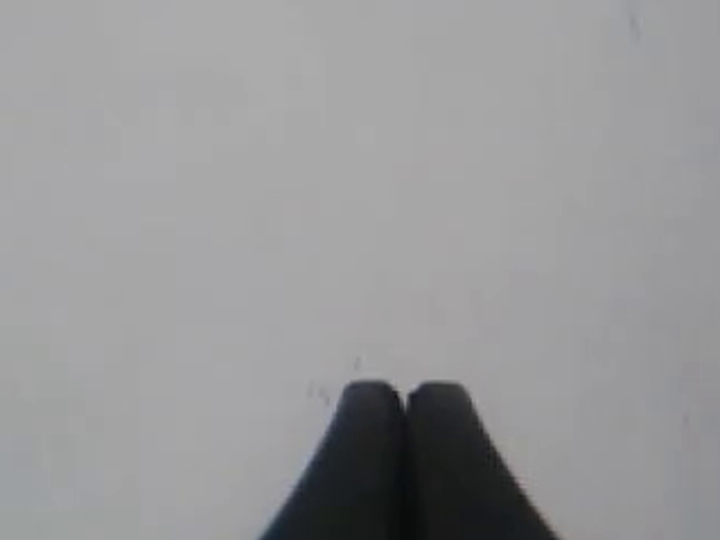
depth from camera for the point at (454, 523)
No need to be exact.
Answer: Its depth is about 89 millimetres.
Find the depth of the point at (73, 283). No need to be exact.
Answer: That's 394 millimetres.
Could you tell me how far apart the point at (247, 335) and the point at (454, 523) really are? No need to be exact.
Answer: It comes to 288 millimetres.
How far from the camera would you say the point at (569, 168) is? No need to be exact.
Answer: Somewhere near 413 millimetres.
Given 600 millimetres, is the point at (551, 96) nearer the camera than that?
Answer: Yes.
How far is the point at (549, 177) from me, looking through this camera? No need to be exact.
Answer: 411 millimetres.
